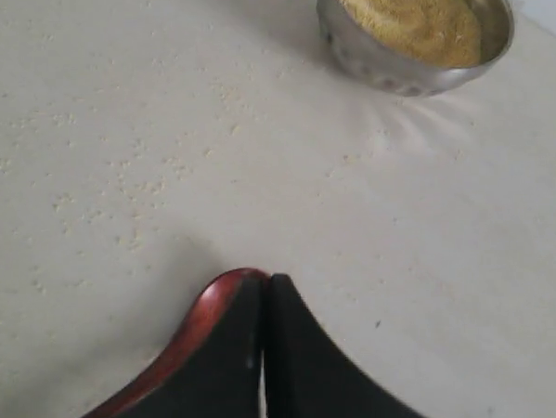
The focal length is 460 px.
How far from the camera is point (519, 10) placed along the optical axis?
1.412ft

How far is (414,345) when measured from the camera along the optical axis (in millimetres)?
274

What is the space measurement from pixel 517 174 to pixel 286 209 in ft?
0.619

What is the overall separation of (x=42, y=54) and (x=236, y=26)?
0.443 feet

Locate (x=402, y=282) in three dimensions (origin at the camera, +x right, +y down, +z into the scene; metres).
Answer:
(0.077, 0.045, 0.288)

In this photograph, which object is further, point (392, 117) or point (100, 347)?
point (392, 117)

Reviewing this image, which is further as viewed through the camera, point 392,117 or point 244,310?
point 392,117

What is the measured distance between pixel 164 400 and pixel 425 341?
9.44 inches

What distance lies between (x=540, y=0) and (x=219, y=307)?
39.9 cm

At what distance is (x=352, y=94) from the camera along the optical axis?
0.341 m

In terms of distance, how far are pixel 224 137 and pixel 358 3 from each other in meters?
0.134

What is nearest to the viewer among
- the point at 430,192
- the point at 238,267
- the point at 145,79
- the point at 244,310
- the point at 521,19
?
the point at 244,310

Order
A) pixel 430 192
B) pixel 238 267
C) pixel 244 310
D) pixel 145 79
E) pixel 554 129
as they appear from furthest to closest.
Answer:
pixel 554 129 > pixel 430 192 > pixel 145 79 > pixel 238 267 > pixel 244 310

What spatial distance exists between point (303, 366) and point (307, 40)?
1.039 ft

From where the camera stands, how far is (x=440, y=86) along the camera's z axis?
294 mm

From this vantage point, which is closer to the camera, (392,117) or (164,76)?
(164,76)

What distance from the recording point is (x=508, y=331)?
29.4 centimetres

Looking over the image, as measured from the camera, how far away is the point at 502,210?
333mm

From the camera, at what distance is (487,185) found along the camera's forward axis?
1.111 feet

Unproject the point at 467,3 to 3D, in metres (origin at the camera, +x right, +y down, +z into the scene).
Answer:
(0.143, -0.155, 0.344)

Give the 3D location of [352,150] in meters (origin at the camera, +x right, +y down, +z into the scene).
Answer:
(0.052, -0.041, 0.320)

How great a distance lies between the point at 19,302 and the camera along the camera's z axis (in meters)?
0.228

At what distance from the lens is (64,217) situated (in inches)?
9.82
